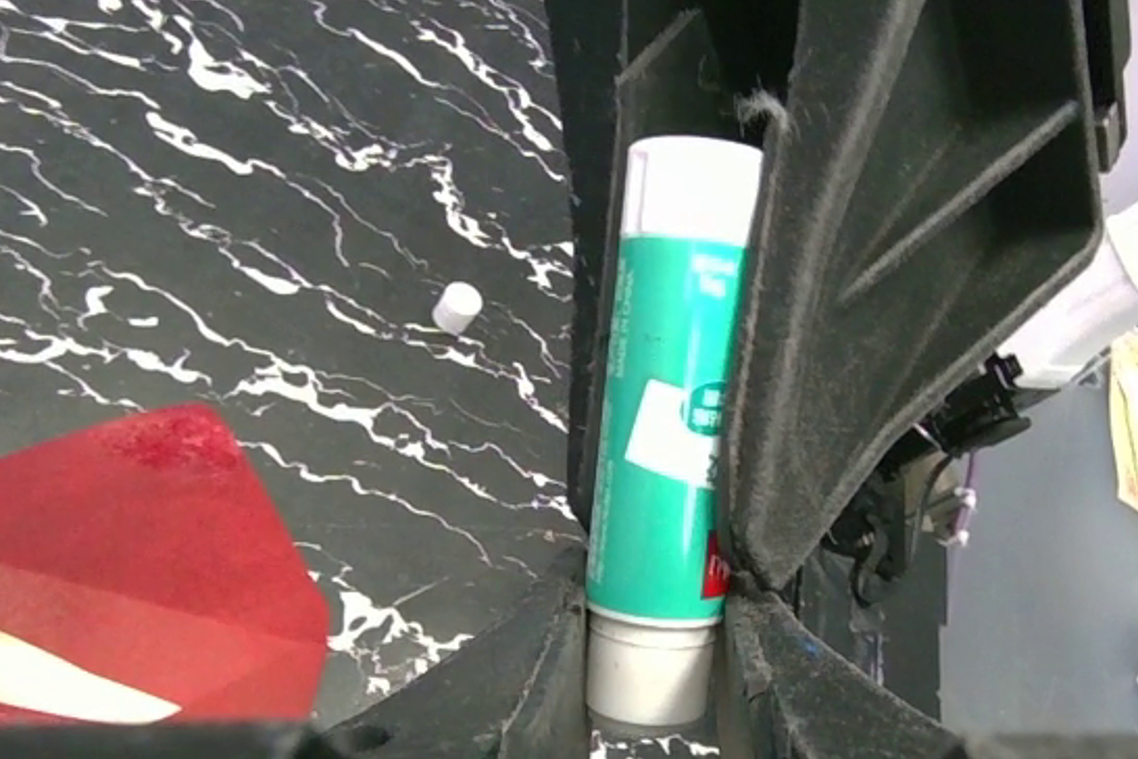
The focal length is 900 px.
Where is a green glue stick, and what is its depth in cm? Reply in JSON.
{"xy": [655, 570], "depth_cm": 11.4}
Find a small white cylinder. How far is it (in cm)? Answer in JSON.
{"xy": [459, 305], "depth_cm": 48.3}
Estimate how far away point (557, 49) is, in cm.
13.0
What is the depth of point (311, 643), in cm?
38.3
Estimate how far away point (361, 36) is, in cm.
55.3
